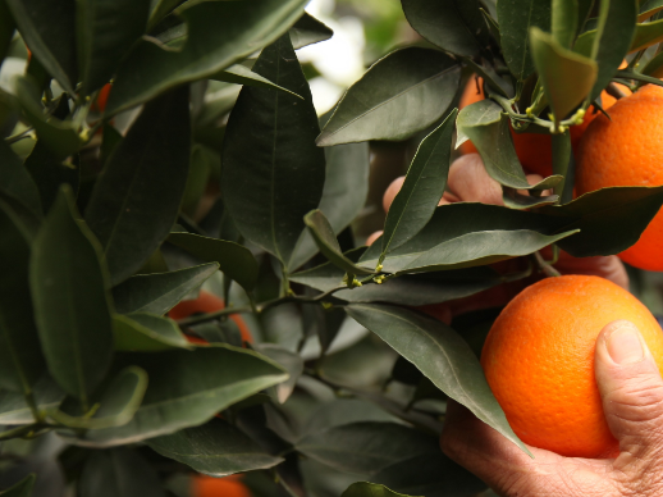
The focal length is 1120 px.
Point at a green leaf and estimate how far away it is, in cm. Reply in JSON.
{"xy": [274, 155], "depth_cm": 44.9}
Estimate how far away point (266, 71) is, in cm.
43.8
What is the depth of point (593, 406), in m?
0.47
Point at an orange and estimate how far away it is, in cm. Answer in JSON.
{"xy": [562, 361], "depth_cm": 45.8}
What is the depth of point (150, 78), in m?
0.38
